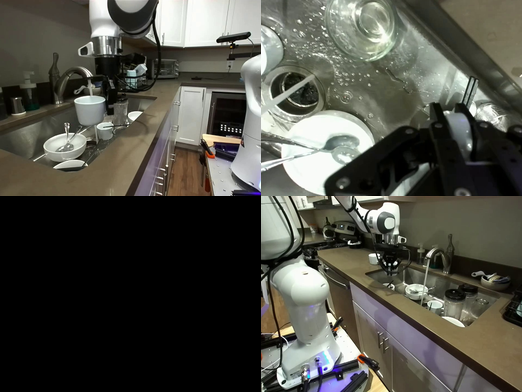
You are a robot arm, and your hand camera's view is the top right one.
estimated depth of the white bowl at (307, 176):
40.8 centimeters.
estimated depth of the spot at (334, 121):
37.4 centimeters.
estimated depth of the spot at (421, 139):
12.1 centimeters.
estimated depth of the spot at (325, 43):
38.1 centimeters.
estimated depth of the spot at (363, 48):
29.4 centimeters.
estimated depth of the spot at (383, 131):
43.8 centimeters.
